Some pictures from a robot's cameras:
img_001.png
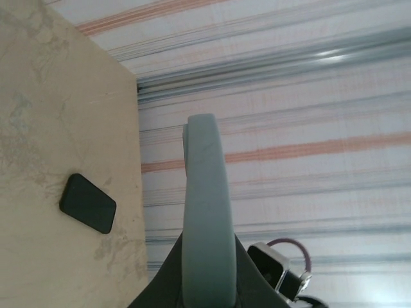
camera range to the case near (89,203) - 47.7 cm
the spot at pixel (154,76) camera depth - 76.7 cm
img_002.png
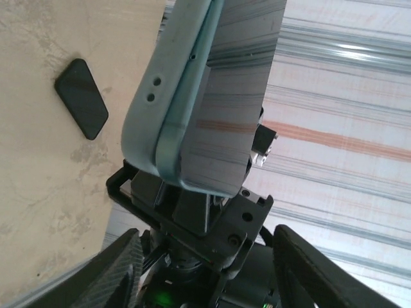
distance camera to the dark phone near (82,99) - 43.3 cm
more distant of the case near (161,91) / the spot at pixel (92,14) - The spot at pixel (92,14)
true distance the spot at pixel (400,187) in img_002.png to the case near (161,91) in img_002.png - 79.9 cm
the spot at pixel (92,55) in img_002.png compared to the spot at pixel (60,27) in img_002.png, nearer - The spot at pixel (60,27) in img_002.png
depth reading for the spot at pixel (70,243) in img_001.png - 43.2 cm
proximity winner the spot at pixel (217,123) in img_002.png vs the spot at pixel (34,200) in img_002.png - The spot at pixel (217,123) in img_002.png
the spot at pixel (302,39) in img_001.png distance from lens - 63.2 cm
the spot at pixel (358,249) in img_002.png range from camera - 65.2 cm
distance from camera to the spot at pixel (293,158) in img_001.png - 70.1 cm
